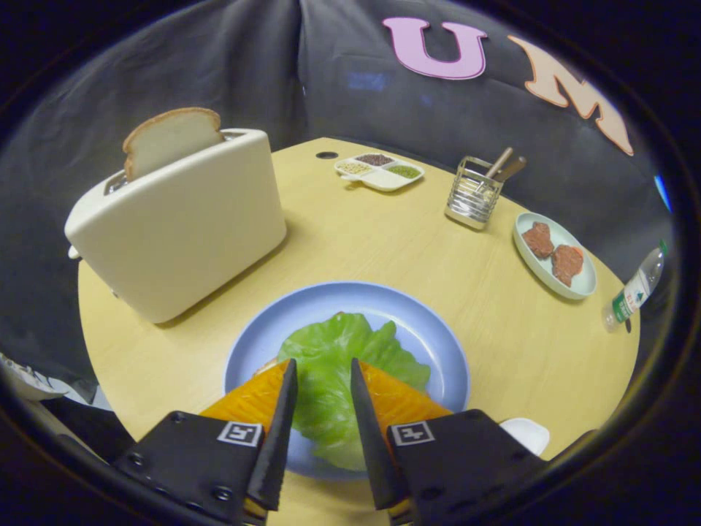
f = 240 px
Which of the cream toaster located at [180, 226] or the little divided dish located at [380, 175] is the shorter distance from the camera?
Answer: cream toaster
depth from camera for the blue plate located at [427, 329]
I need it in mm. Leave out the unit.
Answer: 218
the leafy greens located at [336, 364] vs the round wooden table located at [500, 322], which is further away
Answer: round wooden table
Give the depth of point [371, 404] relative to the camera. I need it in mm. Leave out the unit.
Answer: 91
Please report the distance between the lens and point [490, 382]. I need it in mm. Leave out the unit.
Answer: 196
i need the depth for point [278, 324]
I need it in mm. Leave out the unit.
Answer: 212
